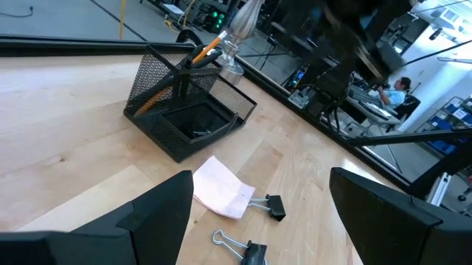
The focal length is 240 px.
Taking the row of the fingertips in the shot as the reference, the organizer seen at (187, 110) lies above it.
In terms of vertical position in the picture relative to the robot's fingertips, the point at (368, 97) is further up.
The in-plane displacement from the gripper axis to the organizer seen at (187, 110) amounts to 0.083 m left and 0.030 m down.
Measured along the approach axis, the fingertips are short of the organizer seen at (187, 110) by 0.240 m.
